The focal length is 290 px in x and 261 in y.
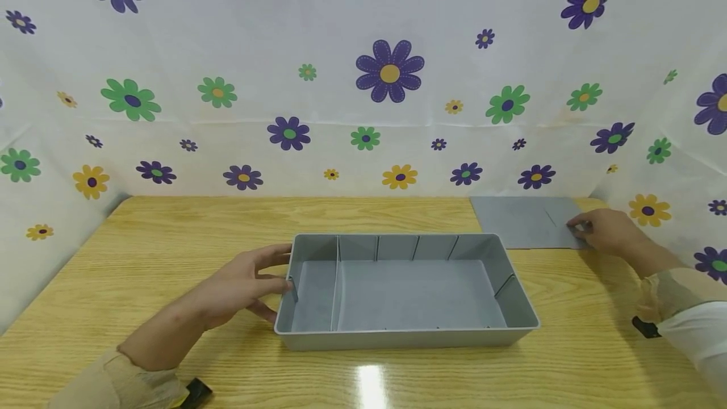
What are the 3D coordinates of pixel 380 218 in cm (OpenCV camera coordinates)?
(1.0, 3.1, 56.0)

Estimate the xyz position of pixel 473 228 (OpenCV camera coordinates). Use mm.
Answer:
(189, 52, 556)

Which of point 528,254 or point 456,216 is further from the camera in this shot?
point 456,216

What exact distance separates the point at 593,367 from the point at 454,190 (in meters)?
0.37

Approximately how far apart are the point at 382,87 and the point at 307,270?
33.7cm

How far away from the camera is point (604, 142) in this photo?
531 millimetres

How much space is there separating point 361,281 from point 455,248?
165mm

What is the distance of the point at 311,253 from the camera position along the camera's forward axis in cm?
46.2

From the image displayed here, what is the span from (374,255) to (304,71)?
0.33m

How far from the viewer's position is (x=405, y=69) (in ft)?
1.39

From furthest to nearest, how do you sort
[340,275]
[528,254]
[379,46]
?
[528,254] > [340,275] > [379,46]

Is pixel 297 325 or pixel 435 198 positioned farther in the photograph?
pixel 435 198

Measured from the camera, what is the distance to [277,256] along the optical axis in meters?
0.40

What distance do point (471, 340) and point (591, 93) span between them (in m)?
0.47

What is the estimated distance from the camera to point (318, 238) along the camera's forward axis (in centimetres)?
43.8

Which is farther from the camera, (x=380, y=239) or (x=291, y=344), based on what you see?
(x=380, y=239)

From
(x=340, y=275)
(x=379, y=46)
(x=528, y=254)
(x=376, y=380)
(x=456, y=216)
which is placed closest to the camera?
(x=376, y=380)

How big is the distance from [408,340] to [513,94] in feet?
1.47

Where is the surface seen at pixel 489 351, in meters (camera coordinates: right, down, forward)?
(0.153, 0.220, 0.389)

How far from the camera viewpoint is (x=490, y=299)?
441 millimetres

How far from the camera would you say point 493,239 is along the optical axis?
462 millimetres

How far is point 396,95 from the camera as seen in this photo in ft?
1.47

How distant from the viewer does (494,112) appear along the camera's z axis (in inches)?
19.08
